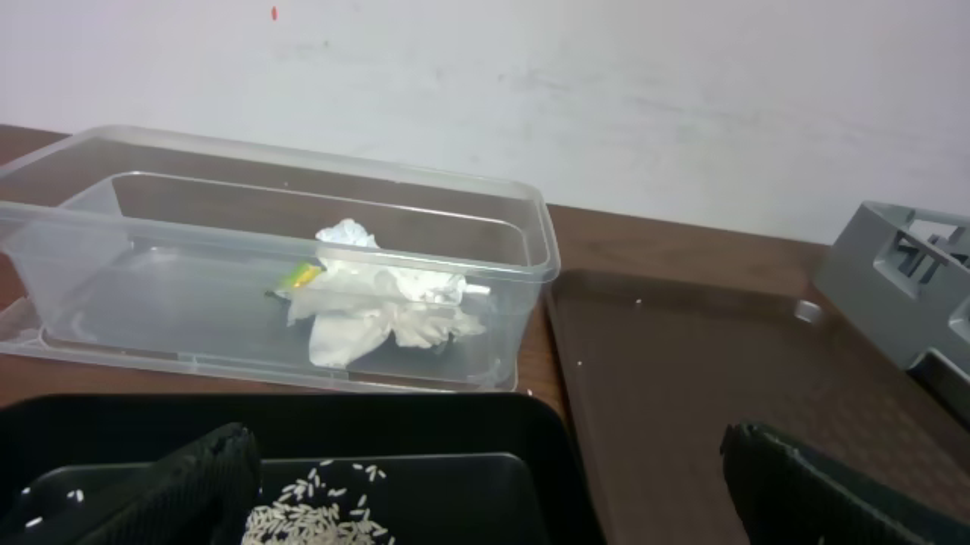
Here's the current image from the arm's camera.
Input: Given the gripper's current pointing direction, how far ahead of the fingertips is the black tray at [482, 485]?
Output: Around 12.0 cm forward.
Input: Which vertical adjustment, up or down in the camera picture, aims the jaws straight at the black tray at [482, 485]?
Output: Direction: down.
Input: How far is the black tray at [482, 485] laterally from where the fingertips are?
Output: Maybe 0.3 cm left.
